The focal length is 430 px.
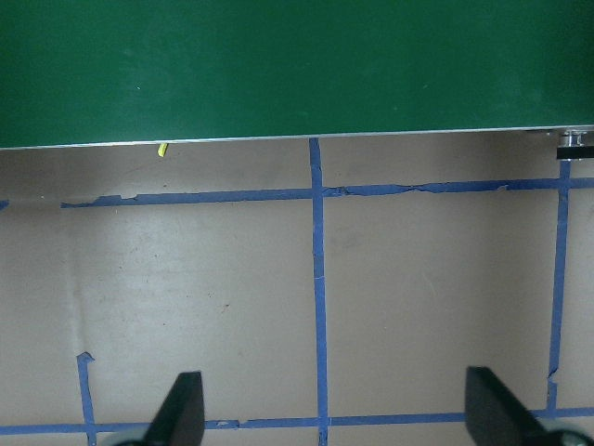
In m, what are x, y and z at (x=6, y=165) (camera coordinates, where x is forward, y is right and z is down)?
(0.416, -0.286, -0.055)

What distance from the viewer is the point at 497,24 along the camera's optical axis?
33.2 cm

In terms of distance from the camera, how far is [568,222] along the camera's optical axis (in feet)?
1.40

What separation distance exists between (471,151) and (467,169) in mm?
17

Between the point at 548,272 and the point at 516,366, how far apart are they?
10.4cm

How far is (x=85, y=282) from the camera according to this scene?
43.4 cm

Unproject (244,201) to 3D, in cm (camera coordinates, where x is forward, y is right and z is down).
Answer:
(42.2, -5.5, -2.1)

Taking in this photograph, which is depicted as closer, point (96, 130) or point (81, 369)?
point (96, 130)

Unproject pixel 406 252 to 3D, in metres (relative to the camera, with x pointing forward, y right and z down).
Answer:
(0.429, 0.106, 0.030)

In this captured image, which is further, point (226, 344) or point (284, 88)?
point (226, 344)

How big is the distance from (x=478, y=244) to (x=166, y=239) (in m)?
0.31

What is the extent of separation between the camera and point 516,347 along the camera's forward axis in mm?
444

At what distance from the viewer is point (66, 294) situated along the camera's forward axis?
43.5cm

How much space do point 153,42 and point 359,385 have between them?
0.38 meters

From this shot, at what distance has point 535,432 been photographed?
10.9cm

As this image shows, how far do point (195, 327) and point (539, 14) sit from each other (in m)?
0.41

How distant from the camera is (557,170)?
0.42 meters

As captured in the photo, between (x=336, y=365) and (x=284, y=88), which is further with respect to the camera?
(x=336, y=365)

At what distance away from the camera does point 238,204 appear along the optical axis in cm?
42.2

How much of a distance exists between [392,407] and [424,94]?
31.8 centimetres

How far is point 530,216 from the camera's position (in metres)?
0.42
